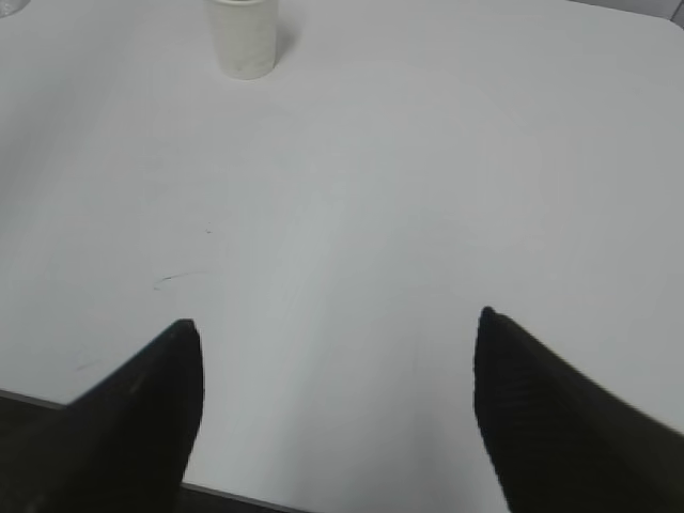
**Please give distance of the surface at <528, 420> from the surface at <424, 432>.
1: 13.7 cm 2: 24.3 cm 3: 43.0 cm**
2

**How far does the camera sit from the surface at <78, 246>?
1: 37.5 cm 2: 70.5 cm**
1

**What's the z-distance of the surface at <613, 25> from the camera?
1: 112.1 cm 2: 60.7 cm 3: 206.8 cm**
2

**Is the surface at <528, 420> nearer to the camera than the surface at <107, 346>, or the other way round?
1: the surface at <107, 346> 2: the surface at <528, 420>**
2

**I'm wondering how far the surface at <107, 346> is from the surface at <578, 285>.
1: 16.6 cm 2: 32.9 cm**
2

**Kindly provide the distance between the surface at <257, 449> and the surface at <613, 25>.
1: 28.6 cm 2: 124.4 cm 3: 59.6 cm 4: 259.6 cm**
3

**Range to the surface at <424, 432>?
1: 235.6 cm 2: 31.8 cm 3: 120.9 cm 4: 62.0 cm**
2

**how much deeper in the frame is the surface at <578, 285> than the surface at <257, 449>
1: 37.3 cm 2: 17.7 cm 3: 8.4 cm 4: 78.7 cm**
3

